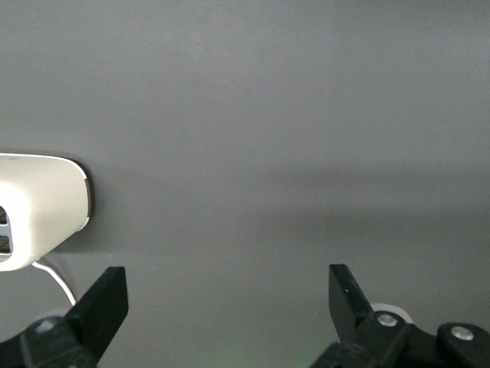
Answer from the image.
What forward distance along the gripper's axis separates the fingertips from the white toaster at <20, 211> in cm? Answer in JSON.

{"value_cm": 29.1}

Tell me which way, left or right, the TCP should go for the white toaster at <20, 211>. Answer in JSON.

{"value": "left"}

